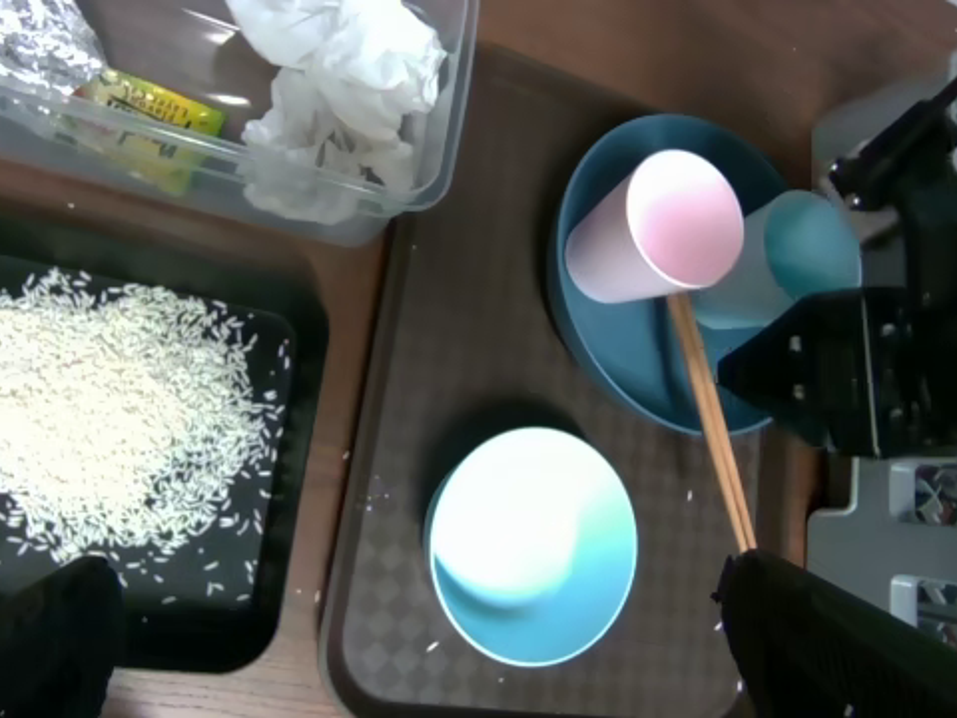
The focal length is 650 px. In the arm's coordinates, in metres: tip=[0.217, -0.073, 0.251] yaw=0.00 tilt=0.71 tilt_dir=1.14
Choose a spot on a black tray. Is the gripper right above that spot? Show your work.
Black tray: pixel (282, 497)
Where the gripper would land: (245, 504)
Gap right in the picture ≈ 0.018 m
Gap up in the picture ≈ 0.004 m
Picture right, in the arm's axes = (cos(yaw), sin(yaw)) = (cos(0.00), sin(0.00)) = (1.000, 0.000)
Picture up, in the arm's axes = (-sin(yaw), cos(yaw)) = (0.000, 1.000)
Move = gap right × picture right + gap up × picture up = 0.018 × (1.000, 0.000) + 0.004 × (0.000, 1.000) = (0.018, 0.004) m
Target = tip + move = (0.217, -0.073) + (0.018, 0.004) = (0.235, -0.069) m
Distance to move = √(0.018² + 0.004²) = 0.018 m
Lined up (within 0.02 m)? 0.018 < 0.02, so yes
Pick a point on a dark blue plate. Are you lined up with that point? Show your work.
Dark blue plate: pixel (623, 358)
Where the gripper would land: (245, 504)
Gap right in the picture ≈ 0.230 m
Gap up in the picture ≈ 0.092 m
Picture right, in the arm's axes = (cos(yaw), sin(yaw)) = (cos(0.00), sin(0.00)) = (1.000, 0.000)
Picture up, in the arm's axes = (-sin(yaw), cos(yaw)) = (0.000, 1.000)
Move = gap right × picture right + gap up × picture up = 0.230 × (1.000, 0.000) + 0.092 × (0.000, 1.000) = (0.230, 0.092) m
Target = tip + move = (0.217, -0.073) + (0.230, 0.092) = (0.447, 0.019) m
Distance to move = √(0.230² + 0.092²) = 0.248 m
Lined up (within 0.02 m)? 0.248 ≥ 0.02, so no
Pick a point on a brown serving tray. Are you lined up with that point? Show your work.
Brown serving tray: pixel (471, 238)
Where the gripper would land: (245, 504)
Gap right in the picture ≈ 0.125 m
Gap up in the picture ≈ 0.160 m
Picture right, in the arm's axes = (cos(yaw), sin(yaw)) = (cos(0.00), sin(0.00)) = (1.000, 0.000)
Picture up, in the arm's axes = (-sin(yaw), cos(yaw)) = (0.000, 1.000)
Move = gap right × picture right + gap up × picture up = 0.125 × (1.000, 0.000) + 0.160 × (0.000, 1.000) = (0.125, 0.160) m
Target = tip + move = (0.217, -0.073) + (0.125, 0.160) = (0.342, 0.087) m
Distance to move = √(0.125² + 0.160²) = 0.203 m
Lined up (within 0.02 m)? 0.203 ≥ 0.02, so no
